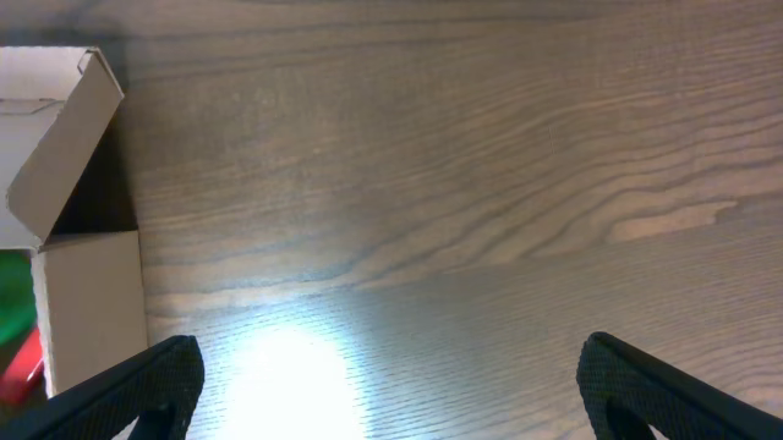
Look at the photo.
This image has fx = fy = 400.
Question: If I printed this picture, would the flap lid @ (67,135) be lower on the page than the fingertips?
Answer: no

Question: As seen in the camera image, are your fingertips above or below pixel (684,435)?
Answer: above

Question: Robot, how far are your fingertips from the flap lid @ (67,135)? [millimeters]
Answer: ~264 mm

